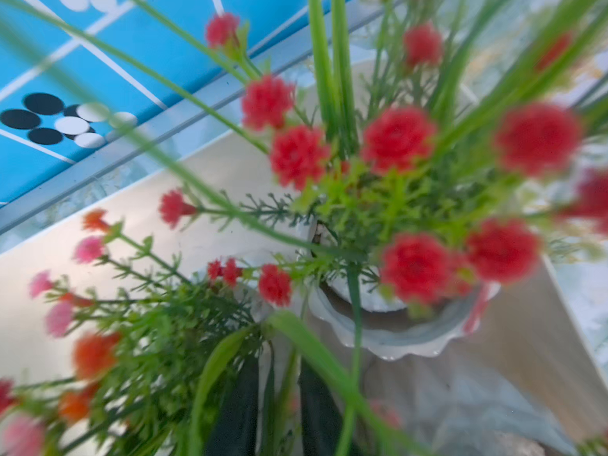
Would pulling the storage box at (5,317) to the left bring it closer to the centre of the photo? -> no
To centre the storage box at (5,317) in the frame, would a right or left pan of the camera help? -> left
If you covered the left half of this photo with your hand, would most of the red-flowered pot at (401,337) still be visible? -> yes
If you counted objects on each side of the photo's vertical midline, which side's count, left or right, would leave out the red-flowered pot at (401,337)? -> left
